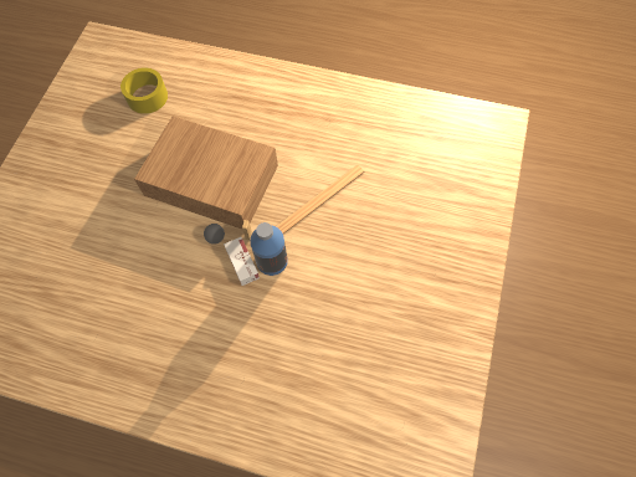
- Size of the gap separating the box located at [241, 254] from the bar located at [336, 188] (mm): 45
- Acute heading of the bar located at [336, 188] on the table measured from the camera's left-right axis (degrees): 41
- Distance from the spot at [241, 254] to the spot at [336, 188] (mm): 255
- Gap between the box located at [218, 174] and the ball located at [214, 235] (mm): 17
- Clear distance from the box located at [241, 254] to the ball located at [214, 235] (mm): 14
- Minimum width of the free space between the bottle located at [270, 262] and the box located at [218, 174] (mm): 57
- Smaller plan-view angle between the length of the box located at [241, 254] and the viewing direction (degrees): 22
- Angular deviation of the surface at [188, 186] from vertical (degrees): 90
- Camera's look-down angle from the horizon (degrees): 64
